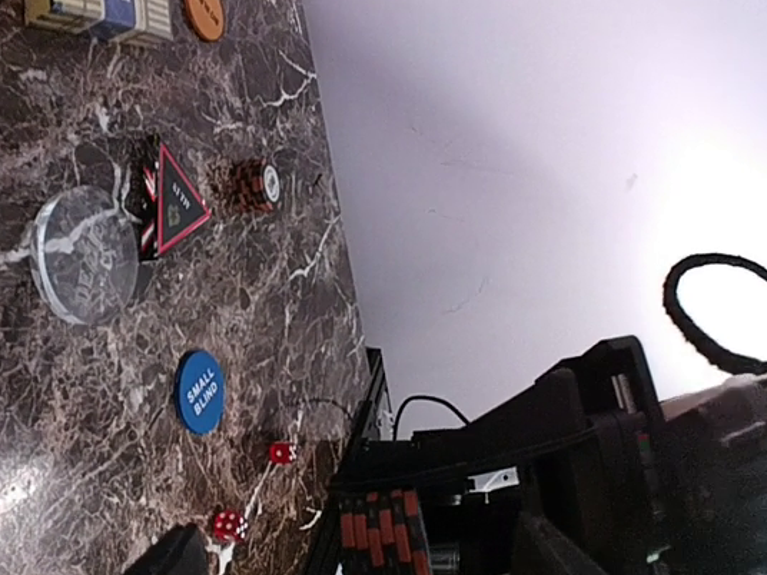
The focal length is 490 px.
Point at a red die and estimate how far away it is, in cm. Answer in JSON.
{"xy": [232, 527], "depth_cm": 26.9}
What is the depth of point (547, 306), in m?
0.672
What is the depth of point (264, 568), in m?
0.324
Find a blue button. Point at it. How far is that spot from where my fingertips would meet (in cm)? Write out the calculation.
Where the fingertips would meet: pixel (360, 549), depth ≈ 9.2 cm
Blue button: pixel (199, 376), depth ≈ 27.2 cm
Ahead = object depth − fingertip depth = 27.2 − 9.2 = 18.0 cm
Right of the fingertips ≈ -8.8 cm
Down from the fingertips ≈ -0.4 cm
Distance = √(ahead² + right² + down²) = √(18.0² + (-8.8)² + (-0.4)²) = 20.0 cm
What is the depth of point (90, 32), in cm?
18.9
